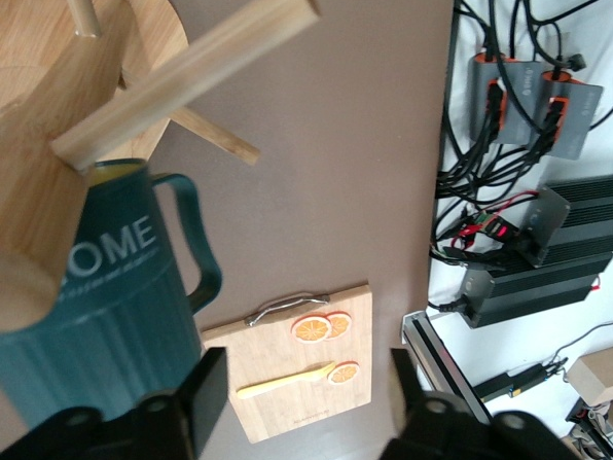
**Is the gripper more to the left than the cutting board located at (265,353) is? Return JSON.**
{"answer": false}

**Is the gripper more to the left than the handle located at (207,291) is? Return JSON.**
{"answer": false}

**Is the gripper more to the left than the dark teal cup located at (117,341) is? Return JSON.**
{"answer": false}

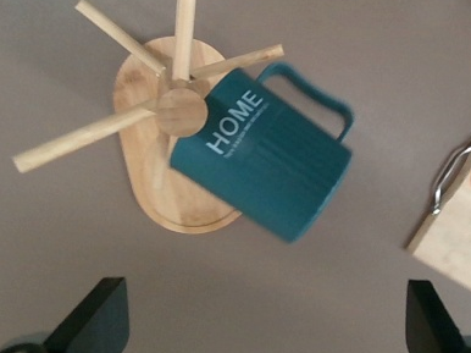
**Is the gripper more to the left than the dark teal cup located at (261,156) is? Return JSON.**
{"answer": false}

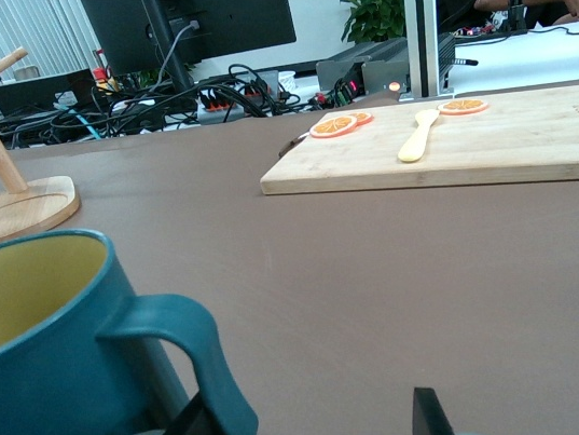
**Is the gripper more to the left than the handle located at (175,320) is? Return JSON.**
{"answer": false}

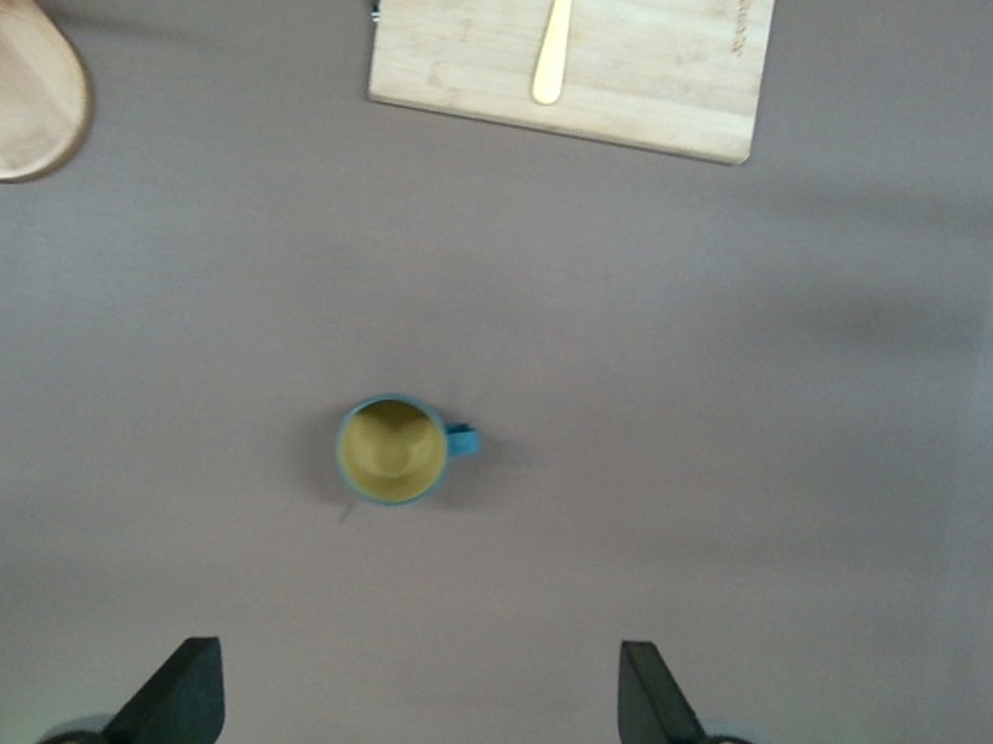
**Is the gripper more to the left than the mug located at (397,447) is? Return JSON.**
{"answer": false}

